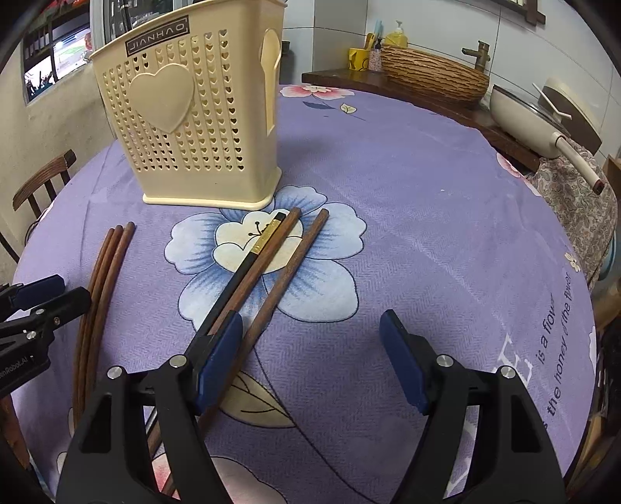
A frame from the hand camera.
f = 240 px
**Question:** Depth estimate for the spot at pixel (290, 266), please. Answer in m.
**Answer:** Estimated at 0.14 m.

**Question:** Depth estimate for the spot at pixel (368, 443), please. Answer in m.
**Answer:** Estimated at 0.08 m.

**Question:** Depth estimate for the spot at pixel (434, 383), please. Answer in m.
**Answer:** Estimated at 0.07 m.

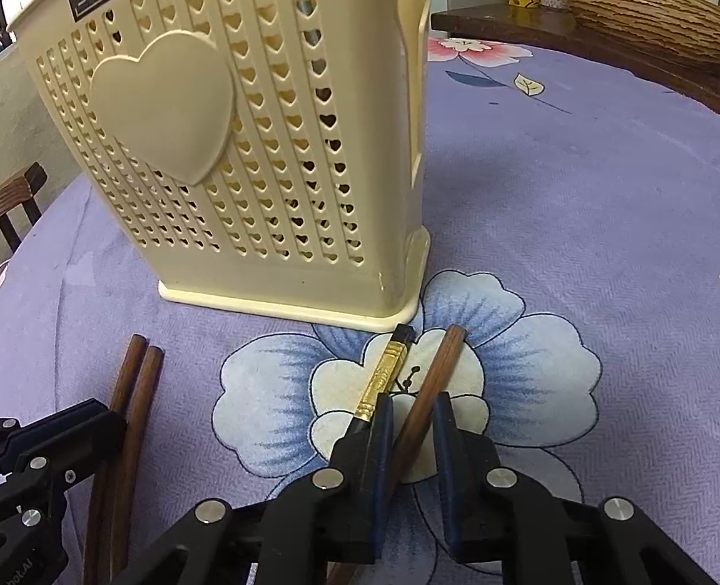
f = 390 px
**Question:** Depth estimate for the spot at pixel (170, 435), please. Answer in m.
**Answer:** Estimated at 0.13 m.

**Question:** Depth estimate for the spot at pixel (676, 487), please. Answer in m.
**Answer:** Estimated at 0.09 m.

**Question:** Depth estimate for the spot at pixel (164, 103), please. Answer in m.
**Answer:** Estimated at 0.09 m.

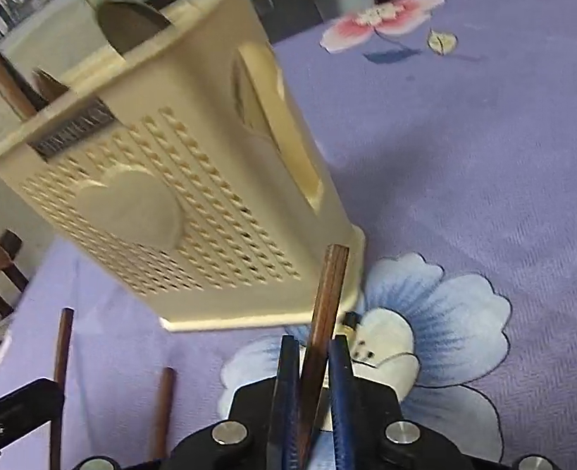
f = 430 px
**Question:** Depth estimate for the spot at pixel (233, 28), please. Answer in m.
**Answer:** Estimated at 0.14 m.

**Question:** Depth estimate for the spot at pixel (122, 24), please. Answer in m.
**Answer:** Estimated at 0.17 m.

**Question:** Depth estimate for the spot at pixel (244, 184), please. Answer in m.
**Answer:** Estimated at 0.16 m.

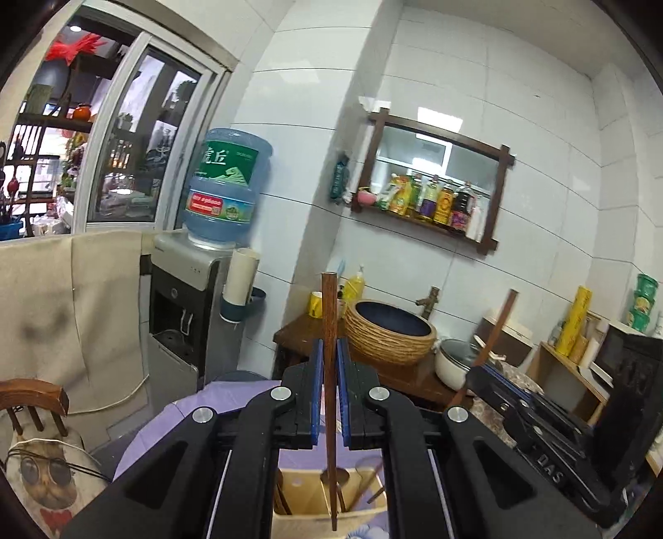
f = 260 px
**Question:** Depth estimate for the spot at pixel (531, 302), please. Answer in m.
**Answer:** Estimated at 1.03 m.

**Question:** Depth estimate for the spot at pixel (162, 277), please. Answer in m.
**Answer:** Estimated at 0.76 m.

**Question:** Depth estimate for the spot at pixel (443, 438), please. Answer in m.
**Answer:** Estimated at 0.06 m.

